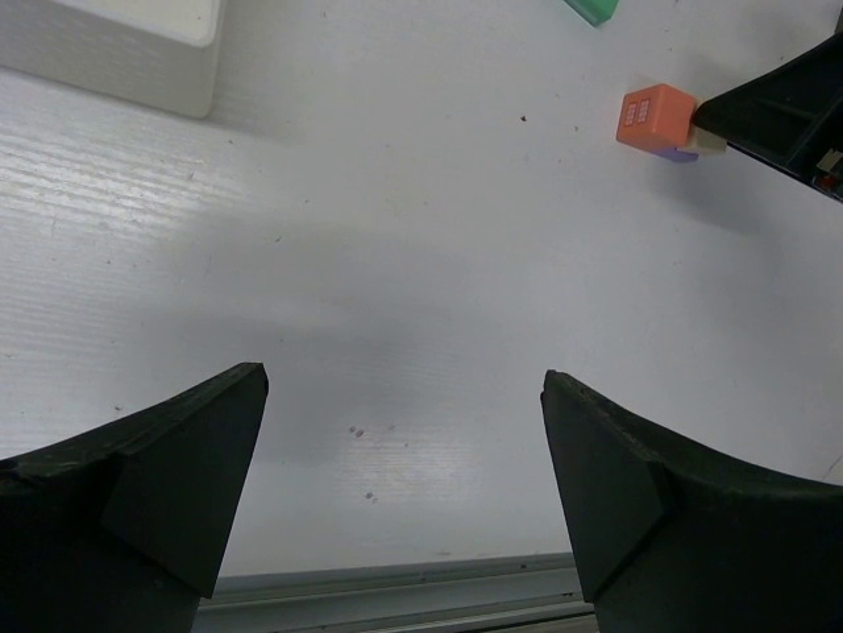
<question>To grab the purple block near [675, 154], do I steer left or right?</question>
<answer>Right.</answer>
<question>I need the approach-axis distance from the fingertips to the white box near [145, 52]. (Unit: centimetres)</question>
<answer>~8.0 cm.</answer>
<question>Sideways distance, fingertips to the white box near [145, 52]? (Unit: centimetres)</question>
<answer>Left: 7.9 cm.</answer>
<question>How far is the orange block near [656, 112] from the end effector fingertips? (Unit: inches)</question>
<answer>~9.8 in.</answer>
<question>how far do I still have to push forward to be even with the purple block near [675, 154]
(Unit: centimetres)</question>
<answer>~21.5 cm.</answer>
